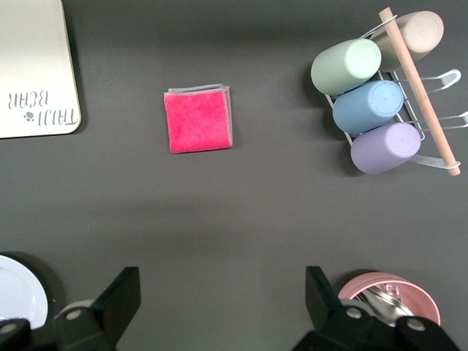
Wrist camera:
Does the pink cloth at (199, 110) measure wider than 8 centimeters? (yes/no)

Yes

From the camera's view, compared with the plate at (23, 300), is the pink cloth at (199, 110) right or left?

Right

On screen, relative to the plate at (23, 300), is the pink cloth at (199, 110) up or down?

Up

